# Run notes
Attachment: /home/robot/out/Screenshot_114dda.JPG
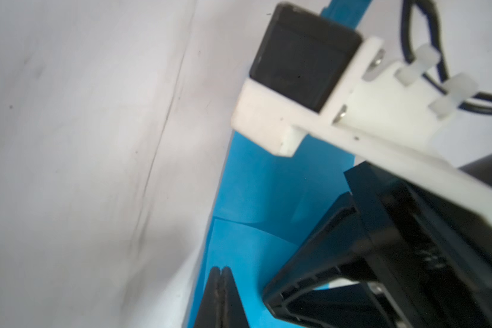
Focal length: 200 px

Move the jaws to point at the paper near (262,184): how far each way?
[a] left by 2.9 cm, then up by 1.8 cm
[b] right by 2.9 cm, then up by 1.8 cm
b
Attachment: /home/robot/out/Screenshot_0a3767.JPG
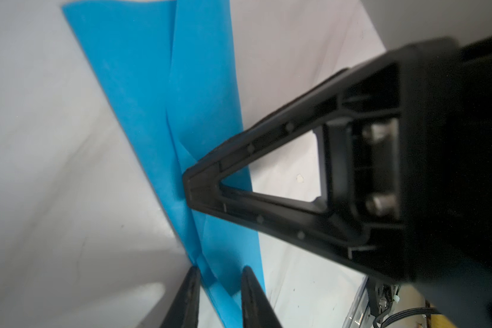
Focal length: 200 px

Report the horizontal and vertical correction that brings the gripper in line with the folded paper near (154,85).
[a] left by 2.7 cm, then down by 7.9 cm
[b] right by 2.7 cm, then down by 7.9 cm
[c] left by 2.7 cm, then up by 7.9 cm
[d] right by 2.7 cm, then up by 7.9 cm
c
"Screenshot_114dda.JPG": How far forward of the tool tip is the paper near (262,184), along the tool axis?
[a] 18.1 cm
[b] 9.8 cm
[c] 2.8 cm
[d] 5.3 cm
d
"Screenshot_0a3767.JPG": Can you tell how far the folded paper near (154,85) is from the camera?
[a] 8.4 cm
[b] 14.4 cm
a
